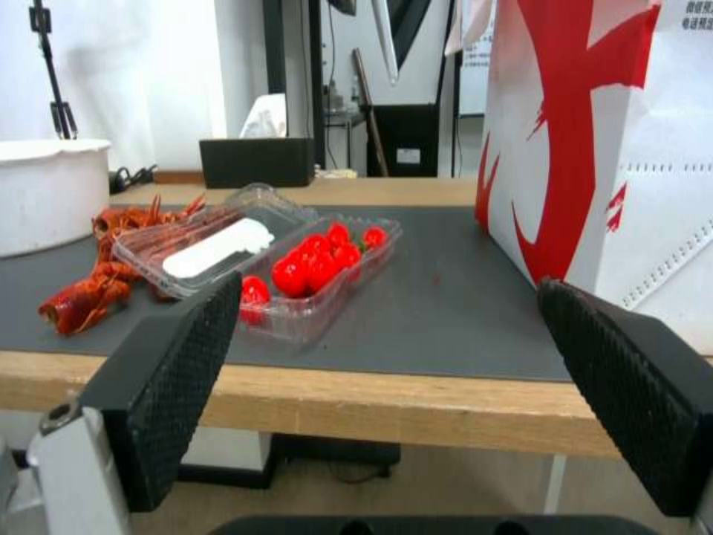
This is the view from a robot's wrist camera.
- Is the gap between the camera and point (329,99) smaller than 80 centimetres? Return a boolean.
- False
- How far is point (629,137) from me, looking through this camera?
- ~20.9 centimetres.
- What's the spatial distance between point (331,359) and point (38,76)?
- ~106.9 centimetres.
